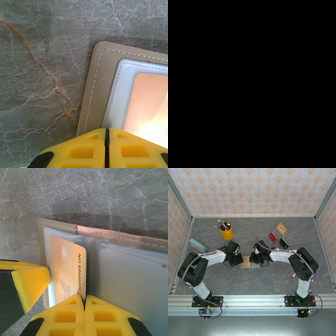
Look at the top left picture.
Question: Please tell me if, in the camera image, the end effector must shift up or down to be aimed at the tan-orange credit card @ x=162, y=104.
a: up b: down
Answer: a

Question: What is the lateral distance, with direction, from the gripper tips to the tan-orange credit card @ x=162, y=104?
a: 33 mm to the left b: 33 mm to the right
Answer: b

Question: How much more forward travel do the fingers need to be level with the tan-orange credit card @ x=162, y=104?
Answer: 8 mm

